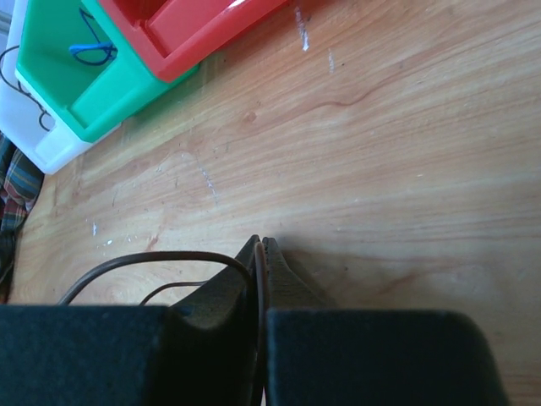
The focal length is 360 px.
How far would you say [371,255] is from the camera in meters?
0.12

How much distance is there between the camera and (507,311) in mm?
89

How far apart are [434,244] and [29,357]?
100 millimetres

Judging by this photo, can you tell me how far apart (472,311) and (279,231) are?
78 mm

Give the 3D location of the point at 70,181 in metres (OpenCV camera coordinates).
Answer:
(-0.223, -0.024, 0.407)

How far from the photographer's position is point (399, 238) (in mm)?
113

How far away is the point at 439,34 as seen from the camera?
0.11 metres

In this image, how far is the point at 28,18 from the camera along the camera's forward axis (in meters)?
0.26

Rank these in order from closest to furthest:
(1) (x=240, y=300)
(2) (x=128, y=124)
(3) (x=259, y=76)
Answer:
(1) (x=240, y=300) < (3) (x=259, y=76) < (2) (x=128, y=124)

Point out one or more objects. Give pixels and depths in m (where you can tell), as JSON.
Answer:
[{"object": "dark brown cable", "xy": [151, 256]}, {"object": "tabletop", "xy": [447, 169], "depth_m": 0.105}, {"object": "green bin", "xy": [126, 97], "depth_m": 0.217}]

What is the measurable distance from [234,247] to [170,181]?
0.08 meters

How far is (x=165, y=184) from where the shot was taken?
235 millimetres

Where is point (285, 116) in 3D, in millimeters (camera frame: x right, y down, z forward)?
(7, -38, 161)

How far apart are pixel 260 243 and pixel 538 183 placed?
90mm

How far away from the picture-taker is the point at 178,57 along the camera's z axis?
6.88 inches

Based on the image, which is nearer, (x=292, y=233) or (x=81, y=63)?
(x=292, y=233)

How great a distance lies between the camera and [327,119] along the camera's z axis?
0.469 feet

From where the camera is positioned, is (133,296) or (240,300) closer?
(240,300)
